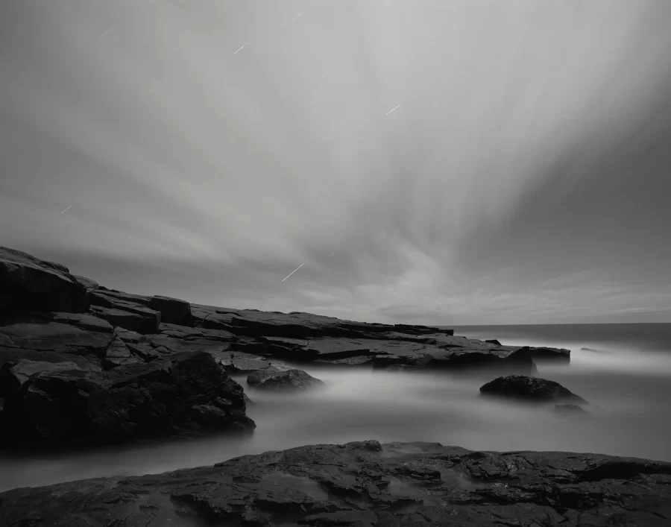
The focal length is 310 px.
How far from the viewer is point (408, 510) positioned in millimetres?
3621

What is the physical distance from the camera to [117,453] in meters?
6.34

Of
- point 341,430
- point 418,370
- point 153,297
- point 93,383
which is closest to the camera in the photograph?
point 93,383

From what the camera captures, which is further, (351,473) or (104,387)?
(104,387)

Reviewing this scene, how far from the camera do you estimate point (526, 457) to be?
15.6 ft

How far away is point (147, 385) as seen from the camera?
7012 mm

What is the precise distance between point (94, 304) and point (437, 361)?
2247 centimetres

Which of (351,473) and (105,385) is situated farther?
(105,385)

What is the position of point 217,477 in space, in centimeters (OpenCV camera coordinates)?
(-167, 302, 434)

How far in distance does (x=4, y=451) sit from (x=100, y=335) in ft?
26.4

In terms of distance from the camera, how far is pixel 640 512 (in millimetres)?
3402

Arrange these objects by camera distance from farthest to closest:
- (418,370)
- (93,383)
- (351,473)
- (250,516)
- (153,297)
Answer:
(153,297) > (418,370) > (93,383) > (351,473) > (250,516)

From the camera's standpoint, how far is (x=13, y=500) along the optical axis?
12.0 ft

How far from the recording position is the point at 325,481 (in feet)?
13.5

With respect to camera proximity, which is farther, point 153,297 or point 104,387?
point 153,297

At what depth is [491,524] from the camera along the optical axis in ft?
10.7

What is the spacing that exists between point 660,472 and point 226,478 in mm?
5996

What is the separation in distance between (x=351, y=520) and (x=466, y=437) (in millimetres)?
7096

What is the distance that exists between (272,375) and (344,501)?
10268 millimetres

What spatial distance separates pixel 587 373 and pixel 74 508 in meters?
31.6

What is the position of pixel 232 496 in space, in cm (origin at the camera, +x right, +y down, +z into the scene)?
(-124, 282, 373)

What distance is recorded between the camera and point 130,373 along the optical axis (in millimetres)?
7227

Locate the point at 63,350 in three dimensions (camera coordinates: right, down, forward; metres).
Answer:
(-10.09, 3.24, 11.42)
